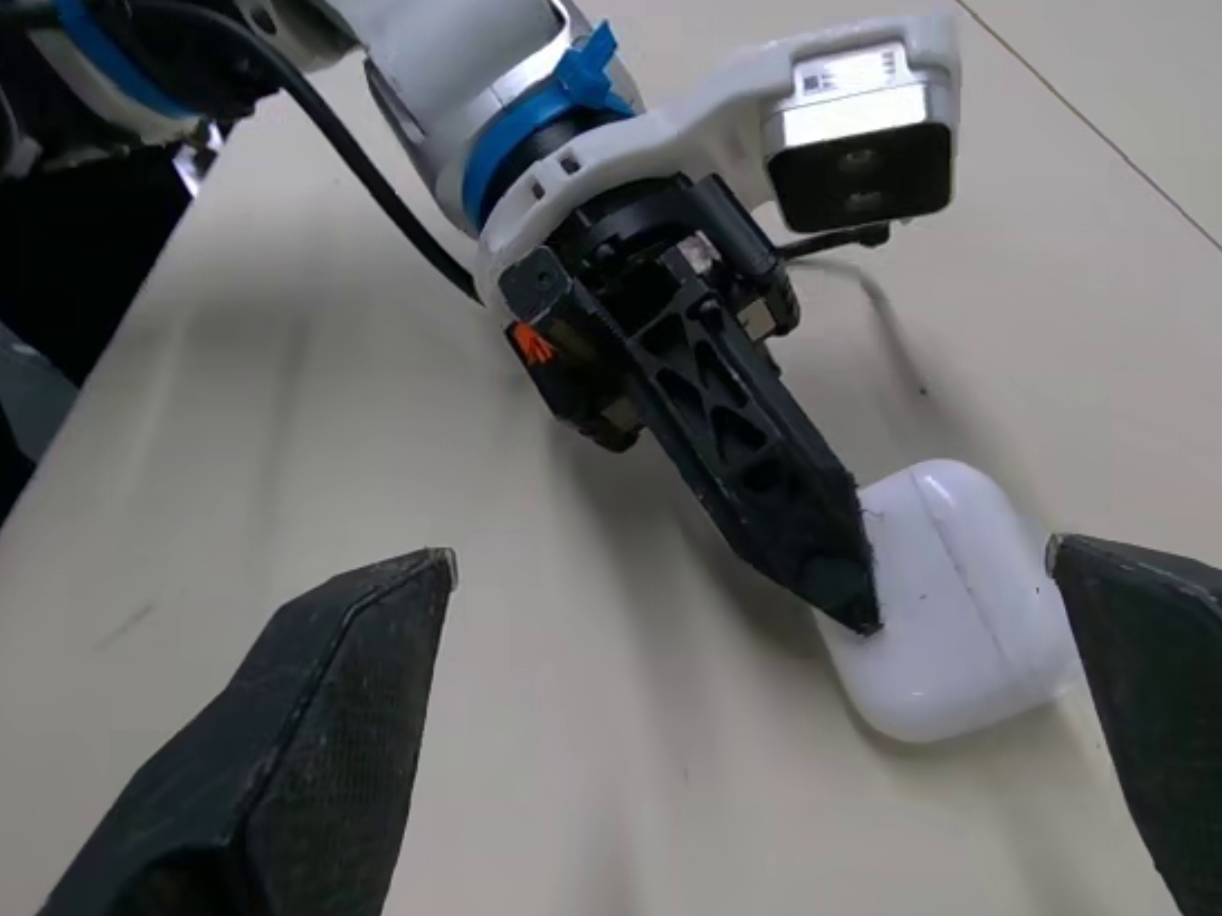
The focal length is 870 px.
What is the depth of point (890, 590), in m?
0.188
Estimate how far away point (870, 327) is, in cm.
27.8
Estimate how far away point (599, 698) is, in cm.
19.3
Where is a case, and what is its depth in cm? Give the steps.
Location: (961, 604)
Endpoints: (886, 478), (986, 727)
Size in pixels = √((986 - 886)² + (727 - 478)²) = 268 px
Real size ≈ 5.9 cm
Distance = focal length × real size / size in pixels = 870 × 5.9 / 268 = 19.2 cm
